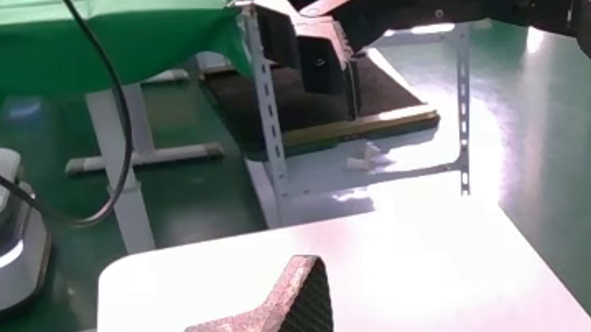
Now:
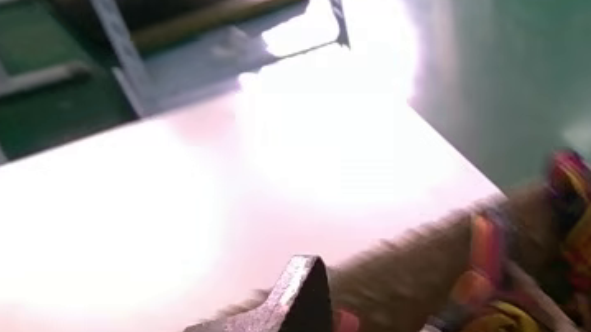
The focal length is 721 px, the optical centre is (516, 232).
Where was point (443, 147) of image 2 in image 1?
[567, 297]
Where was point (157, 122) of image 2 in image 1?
[310, 230]
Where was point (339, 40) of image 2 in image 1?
[460, 167]
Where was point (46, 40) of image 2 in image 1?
[191, 118]
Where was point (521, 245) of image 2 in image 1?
out of view
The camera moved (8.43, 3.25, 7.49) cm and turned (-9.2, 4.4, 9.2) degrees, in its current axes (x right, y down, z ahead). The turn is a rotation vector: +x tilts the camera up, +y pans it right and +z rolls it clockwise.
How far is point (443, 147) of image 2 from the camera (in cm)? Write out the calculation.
Match in image 1: (567, 297)
Lens distortion: small
Corrected for the turn = (567, 297) rotated by (9.2, -4.4, -9.2) degrees = (512, 177)
Parallax in x = 512 − 443 = 69 px
Pixels from centre = 512 − 516 = -4 px
Depth = (focal length × move right − pixels from centre × move ahead) ÷ parallax = (721 × 8.43 − (-4) × 7.49) ÷ 69 = (6078.03 − (-29.96)) ÷ 69 = 6107.99 ÷ 69 = 88.5 cm
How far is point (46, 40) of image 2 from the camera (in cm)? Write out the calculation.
Match in image 1: (191, 118)
Lens distortion: small
Corrected for the turn = (191, 118) rotated by (9.2, -4.4, -9.2) degrees = (84, 52)
Parallax in x = 84 − 46 = 38 px
Pixels from centre = 84 − 516 = -432 px
Depth = (focal length × move right − pixels from centre × move ahead) ÷ parallax = (721 × 8.43 − (-432) × 7.49) ÷ 38 = (6078.03 − (-3235.68)) ÷ 38 = 9313.71 ÷ 38 = 245.1 cm
